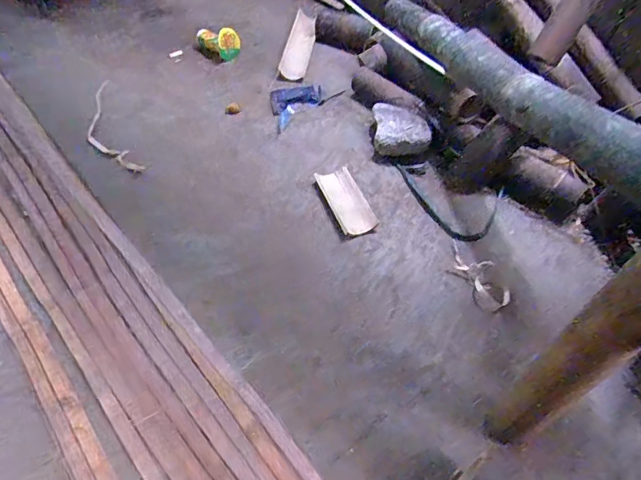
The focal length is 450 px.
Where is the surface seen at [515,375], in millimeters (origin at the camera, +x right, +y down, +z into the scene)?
(282, 197, 649)

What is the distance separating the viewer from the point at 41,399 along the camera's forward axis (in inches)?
24.64

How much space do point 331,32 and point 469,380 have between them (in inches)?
36.92

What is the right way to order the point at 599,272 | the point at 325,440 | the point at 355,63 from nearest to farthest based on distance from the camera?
the point at 325,440 < the point at 599,272 < the point at 355,63

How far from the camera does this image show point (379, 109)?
936 millimetres

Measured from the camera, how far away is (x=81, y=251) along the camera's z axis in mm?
779

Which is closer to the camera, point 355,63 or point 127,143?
point 127,143

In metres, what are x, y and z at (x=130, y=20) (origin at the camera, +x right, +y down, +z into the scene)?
(-0.520, -0.601, 1.234)

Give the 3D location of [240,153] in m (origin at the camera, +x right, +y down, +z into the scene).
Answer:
(-0.168, -0.182, 0.946)

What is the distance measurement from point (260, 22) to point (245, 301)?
87.4cm

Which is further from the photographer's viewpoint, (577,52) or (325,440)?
(577,52)

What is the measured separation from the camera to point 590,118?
1.909 ft

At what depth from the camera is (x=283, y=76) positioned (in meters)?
1.098

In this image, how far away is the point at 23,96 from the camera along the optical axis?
1.020m

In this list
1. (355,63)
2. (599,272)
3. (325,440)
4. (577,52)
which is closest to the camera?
(325,440)

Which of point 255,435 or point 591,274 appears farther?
point 591,274

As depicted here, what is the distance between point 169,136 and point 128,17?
52.4 centimetres

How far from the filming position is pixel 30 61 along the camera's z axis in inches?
43.40

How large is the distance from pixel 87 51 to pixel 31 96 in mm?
199

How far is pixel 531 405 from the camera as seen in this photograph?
0.614 meters

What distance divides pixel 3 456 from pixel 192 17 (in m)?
1.144

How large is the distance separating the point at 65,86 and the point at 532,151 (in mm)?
1032

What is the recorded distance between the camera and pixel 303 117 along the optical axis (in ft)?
3.299
